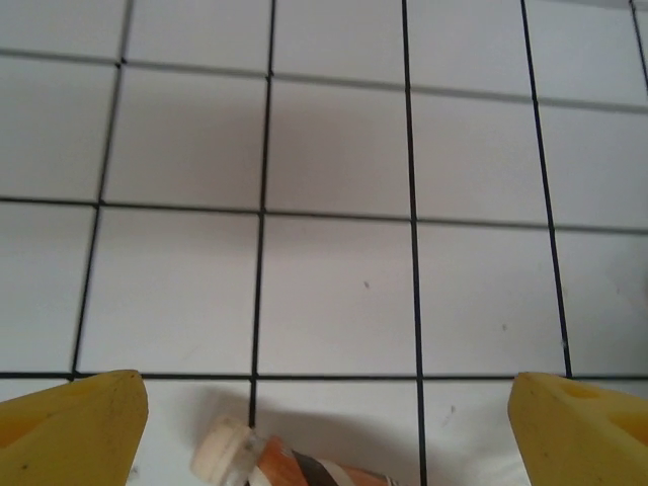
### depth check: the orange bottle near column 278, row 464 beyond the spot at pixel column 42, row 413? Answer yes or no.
yes

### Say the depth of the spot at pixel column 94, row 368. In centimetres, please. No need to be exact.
It's about 22 cm away.

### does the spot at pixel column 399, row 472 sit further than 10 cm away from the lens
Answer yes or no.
yes

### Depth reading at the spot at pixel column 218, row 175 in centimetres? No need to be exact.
Depth: 26 cm.

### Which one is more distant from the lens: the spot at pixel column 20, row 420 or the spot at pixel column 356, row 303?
The spot at pixel column 356, row 303, by depth.

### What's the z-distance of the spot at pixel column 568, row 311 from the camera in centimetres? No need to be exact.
Estimated at 26 cm.

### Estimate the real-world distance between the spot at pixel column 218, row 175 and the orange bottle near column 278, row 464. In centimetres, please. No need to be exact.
They're about 17 cm apart.

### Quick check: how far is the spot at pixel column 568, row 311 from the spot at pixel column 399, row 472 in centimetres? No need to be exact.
Estimated: 15 cm.

